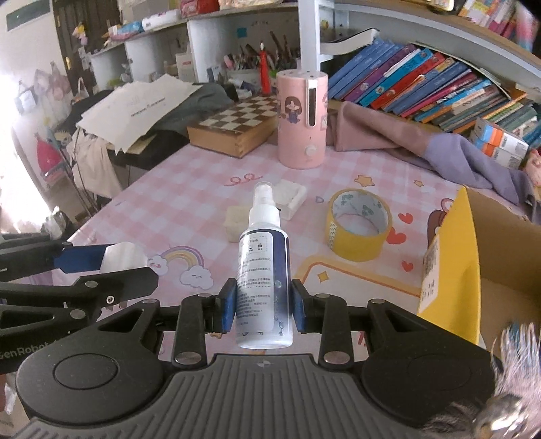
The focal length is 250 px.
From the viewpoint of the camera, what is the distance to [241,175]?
43.0cm

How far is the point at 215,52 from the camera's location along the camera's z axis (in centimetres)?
72.8

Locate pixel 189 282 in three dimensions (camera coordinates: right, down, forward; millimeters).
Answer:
(-85, 69, 284)

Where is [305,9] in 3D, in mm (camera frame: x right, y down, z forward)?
(93, -451, 380)

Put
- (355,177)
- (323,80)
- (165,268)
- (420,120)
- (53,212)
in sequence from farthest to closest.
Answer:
1. (53,212)
2. (420,120)
3. (355,177)
4. (323,80)
5. (165,268)

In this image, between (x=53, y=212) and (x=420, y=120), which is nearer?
(x=420, y=120)

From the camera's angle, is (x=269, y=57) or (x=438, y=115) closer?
(x=438, y=115)

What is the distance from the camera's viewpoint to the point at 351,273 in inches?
10.92

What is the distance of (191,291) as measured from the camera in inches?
10.85

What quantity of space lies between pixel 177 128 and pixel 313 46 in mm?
362

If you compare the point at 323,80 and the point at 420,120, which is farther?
the point at 420,120

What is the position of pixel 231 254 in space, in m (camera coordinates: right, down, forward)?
(-0.038, 0.038, 0.310)

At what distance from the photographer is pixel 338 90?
0.556 meters

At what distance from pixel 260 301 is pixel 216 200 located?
288 mm

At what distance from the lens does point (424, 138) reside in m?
0.387

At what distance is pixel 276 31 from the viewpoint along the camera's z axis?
2.225 feet

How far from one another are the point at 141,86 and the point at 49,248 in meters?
0.781

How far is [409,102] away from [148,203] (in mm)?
608

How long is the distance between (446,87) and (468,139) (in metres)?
0.132

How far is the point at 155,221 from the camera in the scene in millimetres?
363

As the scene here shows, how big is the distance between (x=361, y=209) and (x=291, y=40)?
663 mm

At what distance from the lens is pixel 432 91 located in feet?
1.390

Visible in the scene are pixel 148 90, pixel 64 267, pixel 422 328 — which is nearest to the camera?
pixel 422 328
